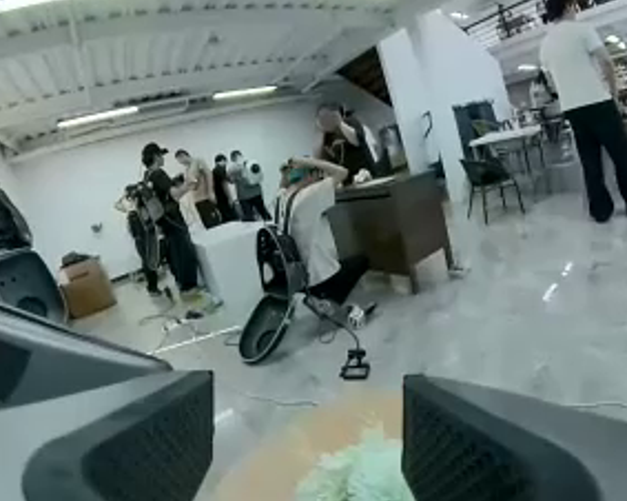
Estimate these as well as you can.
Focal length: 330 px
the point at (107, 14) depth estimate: 2377 millimeters
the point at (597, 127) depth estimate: 1907 millimeters
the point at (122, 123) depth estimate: 4662 millimeters
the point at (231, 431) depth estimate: 1415 millimeters
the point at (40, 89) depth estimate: 3241 millimeters
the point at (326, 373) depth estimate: 1651 millimeters
